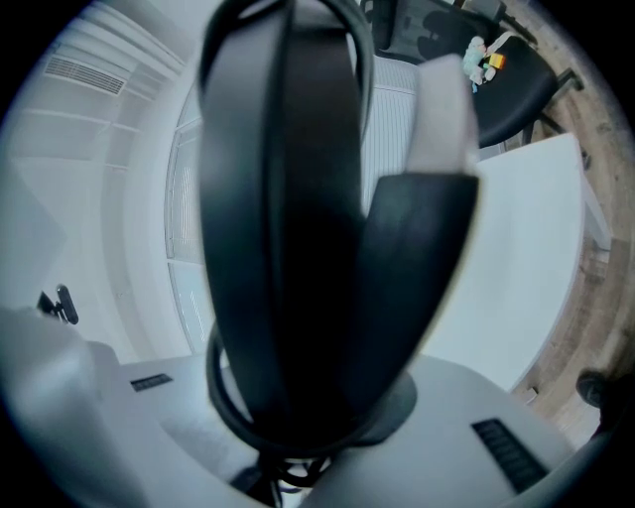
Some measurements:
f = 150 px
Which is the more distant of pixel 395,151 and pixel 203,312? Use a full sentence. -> When pixel 395,151 and pixel 203,312 are compared by camera distance, the farther is pixel 203,312.
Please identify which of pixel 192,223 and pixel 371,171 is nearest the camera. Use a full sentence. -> The nearer to the camera, of pixel 192,223 and pixel 371,171, is pixel 371,171.
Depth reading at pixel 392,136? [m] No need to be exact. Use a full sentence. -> Pixel 392,136 appears at a camera distance of 0.54 m.
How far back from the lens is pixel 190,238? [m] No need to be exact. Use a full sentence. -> The distance between the camera and pixel 190,238 comes out to 0.82 m.
